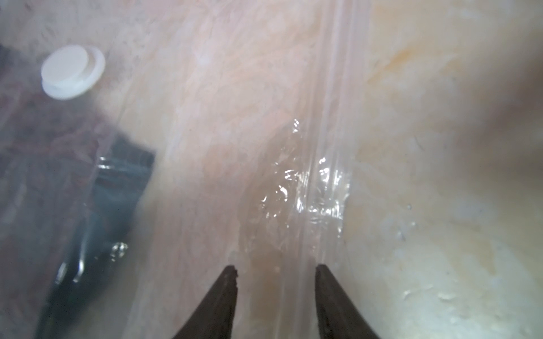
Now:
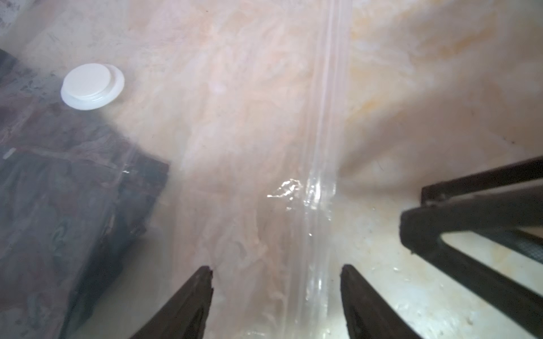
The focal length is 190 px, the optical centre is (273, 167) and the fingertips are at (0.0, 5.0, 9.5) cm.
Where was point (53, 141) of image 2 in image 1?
[36, 135]
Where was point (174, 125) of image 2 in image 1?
[160, 107]
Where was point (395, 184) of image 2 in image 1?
[443, 169]
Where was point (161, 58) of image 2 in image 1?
[145, 31]
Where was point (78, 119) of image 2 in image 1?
[61, 110]
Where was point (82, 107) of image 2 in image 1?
[61, 95]
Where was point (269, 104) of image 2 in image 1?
[264, 73]
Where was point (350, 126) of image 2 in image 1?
[374, 89]
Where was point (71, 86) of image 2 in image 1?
[48, 72]
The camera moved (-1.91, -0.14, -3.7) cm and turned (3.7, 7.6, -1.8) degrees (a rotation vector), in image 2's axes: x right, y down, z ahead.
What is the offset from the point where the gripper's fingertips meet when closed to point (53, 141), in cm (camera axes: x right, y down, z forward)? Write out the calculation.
Same point in image 1: (36, 135)
Lens distortion: small
Corrected for the turn = (36, 135) rotated by (-3.7, -7.6, 1.8) degrees = (-37, 133)
Disparity in x = -37 − 53 = -90 px
Pixels from centre = -37 − 273 = -310 px
Depth = (focal length × move right − pixels from centre × move ahead) ÷ disparity = (190 × (-1.91) − (-310) × (-3.7)) ÷ (-90) = (-362.9 − 1147) ÷ (-90) = -1509.9 ÷ (-90) = 16.8 cm
Right of the camera = (x − centre x) × depth ÷ focal length = (53 − 273) × 16.8 ÷ 190 = -19.5 cm
Down from the camera = (y − centre y) × depth ÷ focal length = (141 − 167) × 16.8 ÷ 190 = -2.3 cm
From the fingertips = (right, down, depth) − fingertips = (-19.5, -2.3, 16.8) − (0.0, 5.0, 9.5) = (-19.5, -7.3, 7.3) cm
Would closing now pinch that exact spot? no
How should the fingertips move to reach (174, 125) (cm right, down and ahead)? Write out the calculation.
Same point in image 1: (160, 107)
Lens distortion: small
Corrected for the turn = (160, 107) rotated by (-3.7, -7.6, 1.8) degrees = (127, 111)
Disparity in x = 127 − 174 = -47 px
Pixels from centre = 127 − 273 = -146 px
Depth = (focal length × move right − pixels from centre × move ahead) ÷ disparity = (190 × (-1.91) − (-146) × (-3.7)) ÷ (-47) = (-362.9 − 540.2) ÷ (-47) = -903.1 ÷ (-47) = 19.2 cm
Right of the camera ≈ -10.0 cm
Down from the camera ≈ -4.0 cm
From the fingertips = (right, down, depth) − fingertips = (-10.0, -4.0, 19.2) − (0.0, 5.0, 9.5) = (-10.0, -9.0, 9.7) cm
Would closing now pinch that exact spot? no
